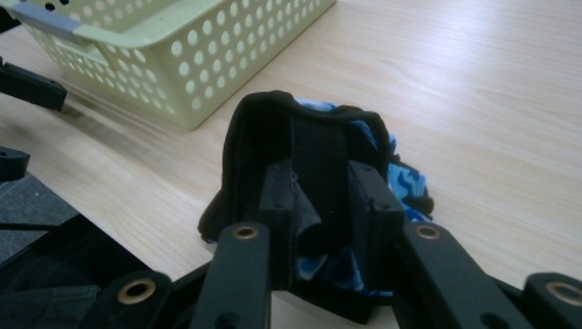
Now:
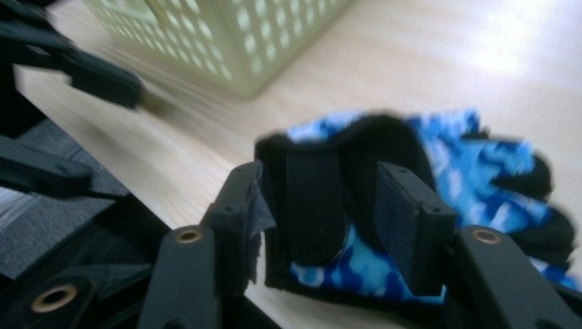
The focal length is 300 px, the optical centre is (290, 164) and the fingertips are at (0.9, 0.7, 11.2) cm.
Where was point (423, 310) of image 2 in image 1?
[304, 285]
